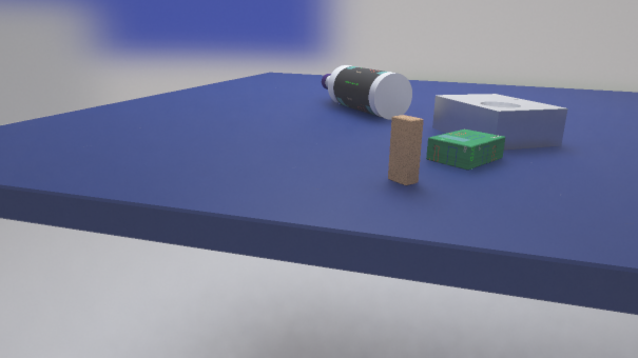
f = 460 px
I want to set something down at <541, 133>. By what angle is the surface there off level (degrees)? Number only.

90

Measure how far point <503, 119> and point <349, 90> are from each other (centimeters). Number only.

27.9

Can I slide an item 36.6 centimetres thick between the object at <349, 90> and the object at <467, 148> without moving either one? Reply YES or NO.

NO

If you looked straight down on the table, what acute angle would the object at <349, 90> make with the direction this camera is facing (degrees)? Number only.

27

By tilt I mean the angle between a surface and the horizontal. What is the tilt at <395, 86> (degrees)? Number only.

90

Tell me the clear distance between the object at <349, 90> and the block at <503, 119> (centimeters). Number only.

7.3

